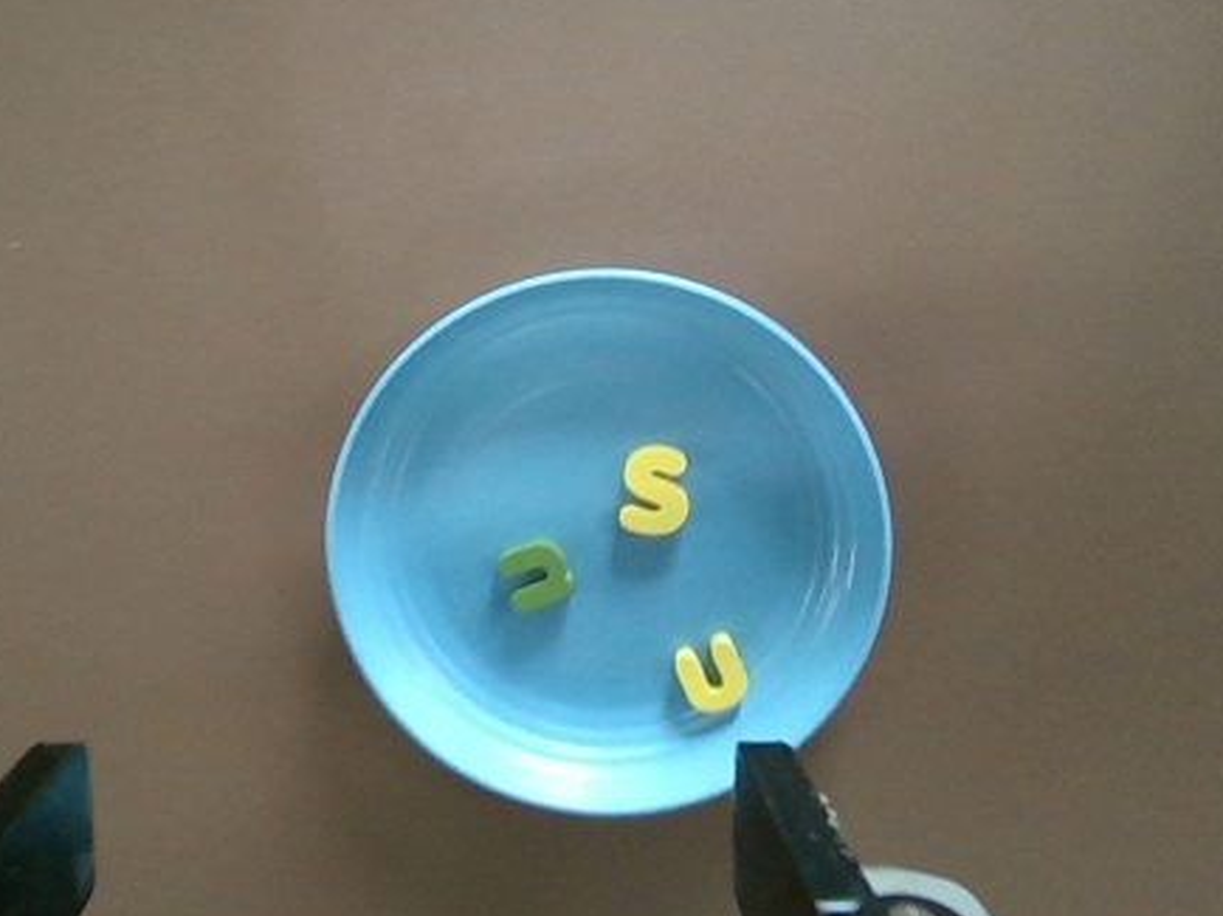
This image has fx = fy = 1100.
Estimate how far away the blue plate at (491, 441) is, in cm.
38.1
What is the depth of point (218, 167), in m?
0.402
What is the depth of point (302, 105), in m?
0.396
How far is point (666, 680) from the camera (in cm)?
40.3
